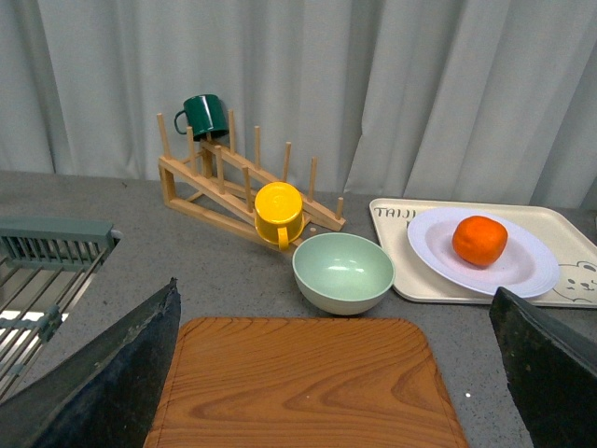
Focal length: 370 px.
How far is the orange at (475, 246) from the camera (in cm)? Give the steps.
Real span: about 7.3 cm
Endpoints: (468, 261), (490, 219)
Span in the image = sqrt((490 - 468)^2 + (261 - 219)^2) = 47 px
Depth = focal length * real span / span in the image = 370 * 7.3 / 47 = 57.5 cm
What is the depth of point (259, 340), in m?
0.441
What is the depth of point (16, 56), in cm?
65.9
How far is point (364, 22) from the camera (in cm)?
61.8
